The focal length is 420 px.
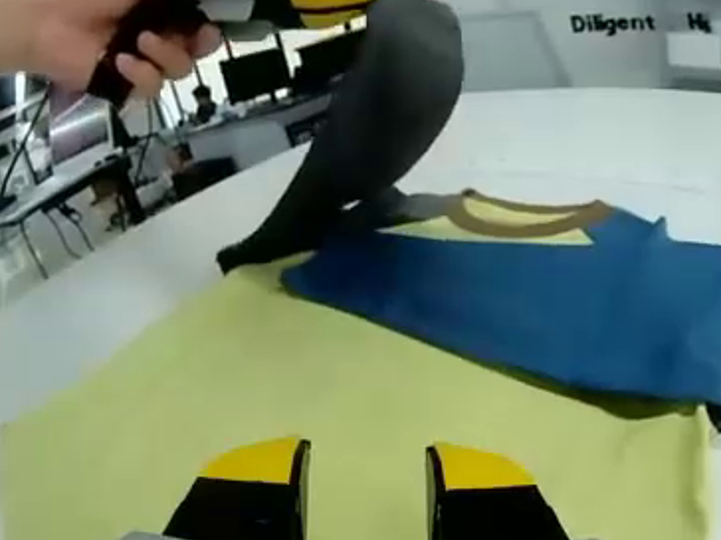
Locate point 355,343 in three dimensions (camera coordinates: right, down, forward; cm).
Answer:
(-0.3, 4.1, 23.2)

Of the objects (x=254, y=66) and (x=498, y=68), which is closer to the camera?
(x=498, y=68)

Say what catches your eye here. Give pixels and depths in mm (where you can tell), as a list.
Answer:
- dark grey sleeve (365,123)
- yellow shirt (355,410): 187 mm
- blue folded panel (533,301): 215 mm
- brown collar (523,216): 309 mm

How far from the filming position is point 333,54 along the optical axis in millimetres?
3161

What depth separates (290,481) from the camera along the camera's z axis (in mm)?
84

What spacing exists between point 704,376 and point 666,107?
0.649m

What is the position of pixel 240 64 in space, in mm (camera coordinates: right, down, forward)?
(-850, -1451, 2626)

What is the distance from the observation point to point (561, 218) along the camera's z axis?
0.288 m

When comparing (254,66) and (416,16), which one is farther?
(254,66)

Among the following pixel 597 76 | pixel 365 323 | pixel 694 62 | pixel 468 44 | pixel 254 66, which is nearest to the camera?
pixel 365 323

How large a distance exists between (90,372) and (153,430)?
0.112 meters

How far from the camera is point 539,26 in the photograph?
3.656ft

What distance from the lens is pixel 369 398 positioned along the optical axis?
192 mm

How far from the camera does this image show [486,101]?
33.16 inches

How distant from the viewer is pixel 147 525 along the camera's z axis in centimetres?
14.4

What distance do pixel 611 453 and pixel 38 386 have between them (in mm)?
387

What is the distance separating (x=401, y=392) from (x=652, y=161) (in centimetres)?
37.3

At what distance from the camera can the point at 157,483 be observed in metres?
0.166
